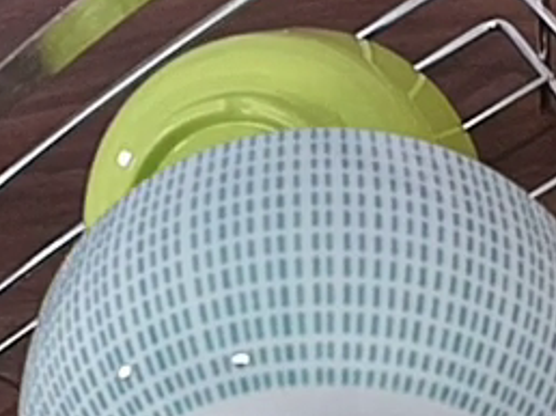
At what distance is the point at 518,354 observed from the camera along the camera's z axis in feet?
0.281

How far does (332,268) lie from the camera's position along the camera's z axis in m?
0.087

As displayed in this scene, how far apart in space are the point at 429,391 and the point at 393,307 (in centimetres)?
1.1

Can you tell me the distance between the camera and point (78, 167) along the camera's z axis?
0.326 m

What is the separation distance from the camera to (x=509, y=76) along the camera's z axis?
0.241m

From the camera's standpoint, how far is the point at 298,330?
0.083 m

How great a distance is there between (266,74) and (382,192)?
81mm

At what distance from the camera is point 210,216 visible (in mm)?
94

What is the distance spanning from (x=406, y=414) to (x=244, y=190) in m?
0.035

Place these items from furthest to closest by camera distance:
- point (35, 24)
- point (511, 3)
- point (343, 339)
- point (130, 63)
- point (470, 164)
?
point (35, 24), point (130, 63), point (511, 3), point (470, 164), point (343, 339)

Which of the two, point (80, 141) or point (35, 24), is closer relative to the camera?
point (80, 141)

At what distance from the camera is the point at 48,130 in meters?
0.347

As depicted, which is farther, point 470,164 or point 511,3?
point 511,3

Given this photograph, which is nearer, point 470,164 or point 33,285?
point 470,164

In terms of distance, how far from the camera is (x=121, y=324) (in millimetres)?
91

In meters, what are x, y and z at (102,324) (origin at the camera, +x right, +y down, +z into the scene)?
(-0.023, 0.015, 0.093)

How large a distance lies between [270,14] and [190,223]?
227 mm

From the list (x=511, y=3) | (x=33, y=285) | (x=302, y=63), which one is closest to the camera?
(x=302, y=63)

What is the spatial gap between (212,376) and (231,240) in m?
0.017

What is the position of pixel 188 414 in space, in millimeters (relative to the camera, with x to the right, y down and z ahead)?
(-11, 24, 83)

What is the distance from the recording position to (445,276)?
8.7cm

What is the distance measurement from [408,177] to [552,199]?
14.0 cm

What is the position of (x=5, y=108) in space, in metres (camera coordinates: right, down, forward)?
(-0.076, -0.028, 0.195)
